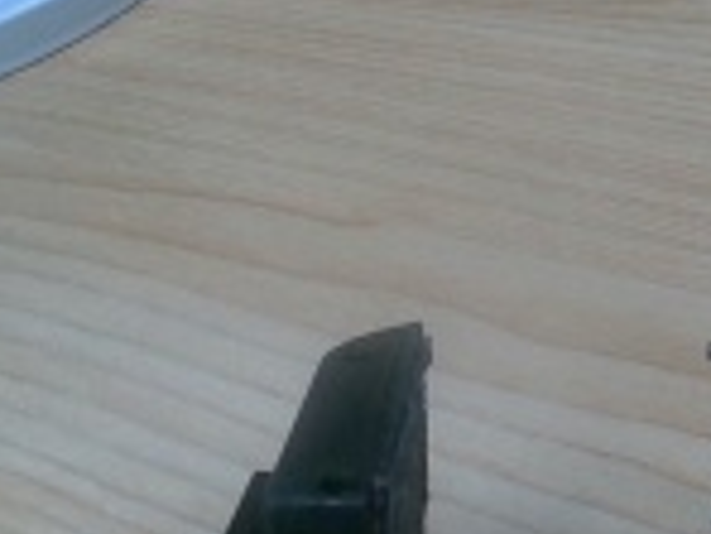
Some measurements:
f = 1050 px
[request] Would point (324, 372) be more than 50 mm from the camera in this shot? True or false?
[reply] true
[request] For this photo, is point (74, 117) or point (281, 339) closer to the camera?
[reply] point (281, 339)
[request] Order point (237, 36) and point (132, 214) by distance to the camera: which is closest?
[reply] point (132, 214)
[request] Find the depth of point (184, 2).
[reply] 273 mm
[request] i need the depth for point (93, 343)
[reply] 194 mm
[request] Length of the straight line joining point (184, 2) and point (281, 339)?
[reply] 118 mm
